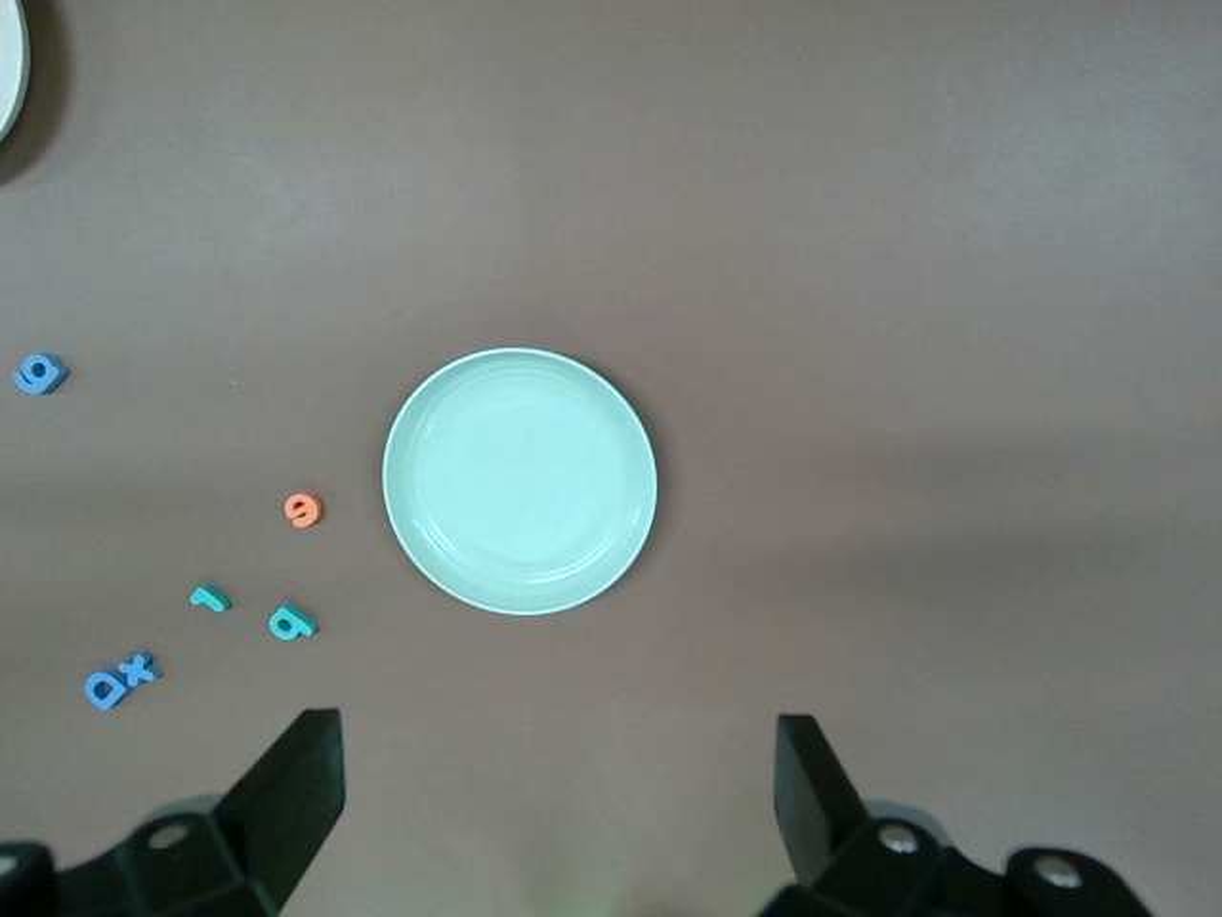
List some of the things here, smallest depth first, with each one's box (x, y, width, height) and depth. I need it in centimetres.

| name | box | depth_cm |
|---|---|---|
| mint green plate | [382, 348, 275, 267] | 55.2 |
| blue letter | [13, 353, 56, 42] | 55.4 |
| orange letter | [284, 493, 41, 36] | 56.5 |
| blue letter | [118, 651, 42, 37] | 60.2 |
| blue letter | [84, 671, 44, 40] | 60.7 |

